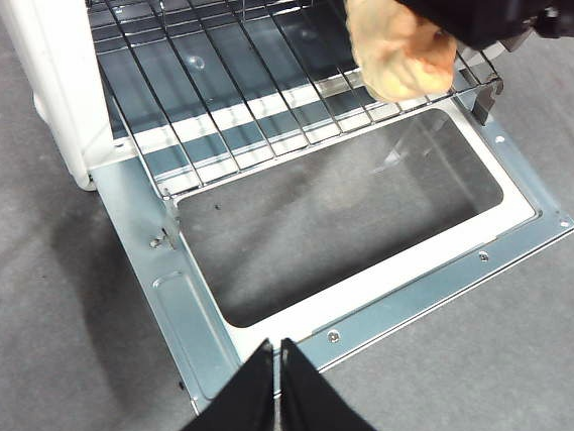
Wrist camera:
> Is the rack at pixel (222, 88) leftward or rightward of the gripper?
left
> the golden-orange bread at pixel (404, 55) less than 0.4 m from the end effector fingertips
Yes.
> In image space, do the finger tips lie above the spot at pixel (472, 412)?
Yes.
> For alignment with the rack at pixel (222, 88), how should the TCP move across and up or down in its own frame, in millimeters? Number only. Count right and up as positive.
[-40, 60]
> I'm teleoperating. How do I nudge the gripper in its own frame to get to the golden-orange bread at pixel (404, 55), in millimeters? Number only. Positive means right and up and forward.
[66, 79, 144]
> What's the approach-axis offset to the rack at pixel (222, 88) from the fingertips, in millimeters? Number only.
238
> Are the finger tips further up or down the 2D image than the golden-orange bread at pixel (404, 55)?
Down.
